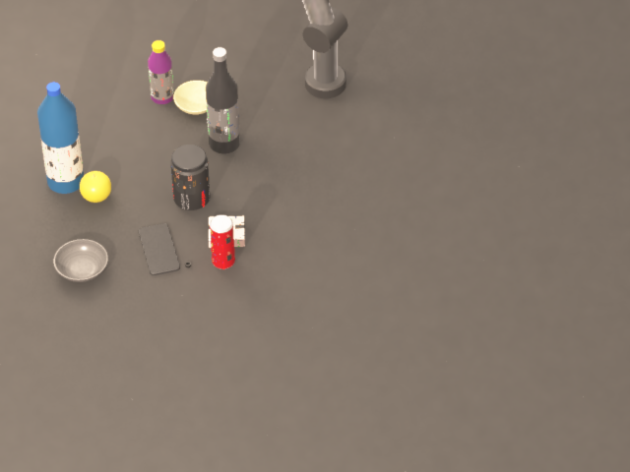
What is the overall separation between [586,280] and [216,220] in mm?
853

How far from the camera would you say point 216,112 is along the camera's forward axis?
17.544ft

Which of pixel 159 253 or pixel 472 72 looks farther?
pixel 472 72

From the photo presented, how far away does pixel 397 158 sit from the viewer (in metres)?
5.434

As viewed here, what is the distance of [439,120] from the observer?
551.8cm

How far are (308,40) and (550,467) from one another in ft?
4.124

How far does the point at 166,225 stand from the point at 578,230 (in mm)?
956

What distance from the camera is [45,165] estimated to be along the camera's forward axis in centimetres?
532.9

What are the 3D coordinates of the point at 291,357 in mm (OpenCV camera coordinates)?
(-51, 269, 5035)

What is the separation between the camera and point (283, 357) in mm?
5035

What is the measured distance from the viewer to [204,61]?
566.0 centimetres

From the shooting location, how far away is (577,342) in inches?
199.06

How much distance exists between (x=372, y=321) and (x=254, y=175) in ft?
1.725

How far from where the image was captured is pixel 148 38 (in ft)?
18.754

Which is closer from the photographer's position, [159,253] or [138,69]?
[159,253]

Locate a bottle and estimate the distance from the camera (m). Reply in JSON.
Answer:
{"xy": [160, 75], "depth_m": 5.487}

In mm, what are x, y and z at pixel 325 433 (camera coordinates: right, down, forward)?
(22, 425, 4896)
